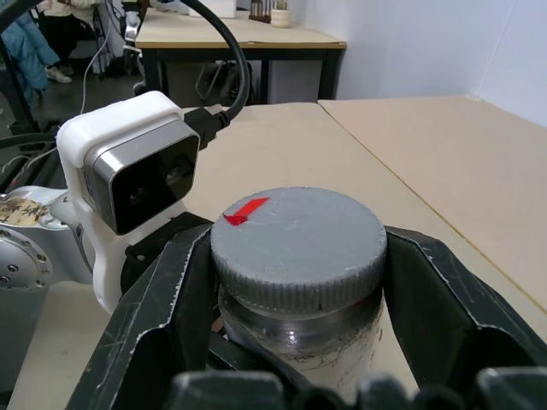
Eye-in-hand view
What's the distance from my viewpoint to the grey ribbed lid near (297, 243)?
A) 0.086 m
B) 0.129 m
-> A)
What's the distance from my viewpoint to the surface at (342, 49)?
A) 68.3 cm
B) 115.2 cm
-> B)
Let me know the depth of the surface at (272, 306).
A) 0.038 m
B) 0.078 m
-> B)
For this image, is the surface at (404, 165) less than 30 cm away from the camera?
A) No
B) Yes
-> A)
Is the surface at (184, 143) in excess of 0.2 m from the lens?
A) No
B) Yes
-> A)
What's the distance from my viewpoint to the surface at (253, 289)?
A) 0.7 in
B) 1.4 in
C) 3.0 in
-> C)
